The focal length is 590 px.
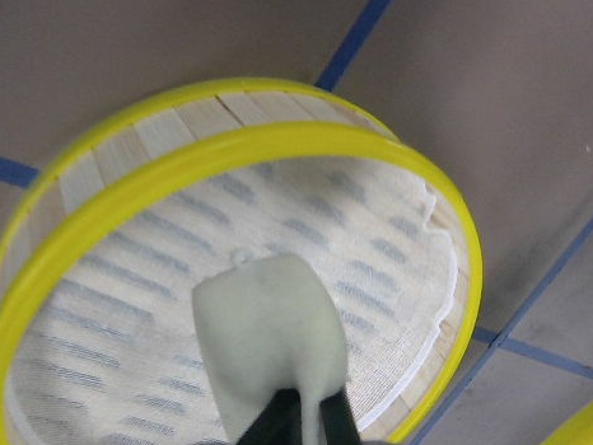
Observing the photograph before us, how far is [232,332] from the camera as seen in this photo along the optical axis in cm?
17.0

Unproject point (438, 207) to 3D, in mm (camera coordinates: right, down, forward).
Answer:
(64, -7, 272)

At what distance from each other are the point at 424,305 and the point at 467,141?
9.2 centimetres

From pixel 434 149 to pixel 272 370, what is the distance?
19.1 centimetres

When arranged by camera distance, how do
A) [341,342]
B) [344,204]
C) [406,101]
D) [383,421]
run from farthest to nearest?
[383,421] > [406,101] > [344,204] > [341,342]

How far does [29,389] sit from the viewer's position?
0.810 ft

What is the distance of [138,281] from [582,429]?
0.569 feet

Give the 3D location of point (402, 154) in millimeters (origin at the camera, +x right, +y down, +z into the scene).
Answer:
(41, -27, 233)

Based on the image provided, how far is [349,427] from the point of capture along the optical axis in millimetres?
133

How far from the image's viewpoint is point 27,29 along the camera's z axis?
206mm

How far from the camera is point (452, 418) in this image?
46.4cm

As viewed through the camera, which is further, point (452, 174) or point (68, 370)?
point (452, 174)

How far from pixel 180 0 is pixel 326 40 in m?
0.068

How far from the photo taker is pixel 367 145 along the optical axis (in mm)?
222

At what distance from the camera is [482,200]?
0.353 metres

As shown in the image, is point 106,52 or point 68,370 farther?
point 68,370

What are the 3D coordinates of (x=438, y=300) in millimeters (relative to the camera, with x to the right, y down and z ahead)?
(72, 40, 308)

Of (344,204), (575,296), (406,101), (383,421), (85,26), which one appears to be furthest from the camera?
(575,296)

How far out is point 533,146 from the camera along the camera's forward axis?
34.9cm

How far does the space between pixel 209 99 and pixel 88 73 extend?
1.93 inches

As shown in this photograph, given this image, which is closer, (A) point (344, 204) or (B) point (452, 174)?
(A) point (344, 204)

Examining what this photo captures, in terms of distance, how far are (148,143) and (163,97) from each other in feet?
0.100

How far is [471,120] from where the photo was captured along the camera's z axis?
12.53 inches
